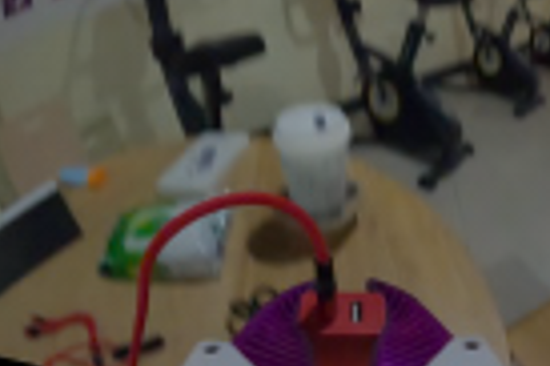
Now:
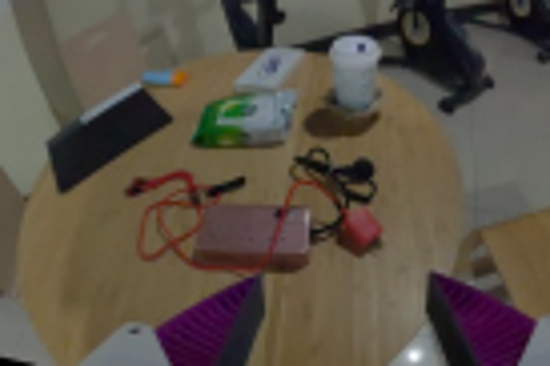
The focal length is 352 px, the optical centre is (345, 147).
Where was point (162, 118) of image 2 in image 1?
[73, 231]
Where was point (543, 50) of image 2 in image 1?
[519, 104]
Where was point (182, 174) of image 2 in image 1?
[85, 319]
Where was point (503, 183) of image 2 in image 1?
[503, 257]
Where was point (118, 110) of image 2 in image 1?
[29, 216]
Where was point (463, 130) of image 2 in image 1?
[448, 206]
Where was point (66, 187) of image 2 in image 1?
out of view
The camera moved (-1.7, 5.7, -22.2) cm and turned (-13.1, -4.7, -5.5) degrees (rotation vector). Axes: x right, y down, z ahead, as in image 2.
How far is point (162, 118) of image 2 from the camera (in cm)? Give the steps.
Same point in image 1: (73, 231)
Lens distortion: too large to triangulate
Estimated depth ≈ 71.0 cm
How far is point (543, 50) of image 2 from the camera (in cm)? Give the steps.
Same point in image 1: (519, 104)
Lens distortion: too large to triangulate
Estimated depth ≈ 261.0 cm
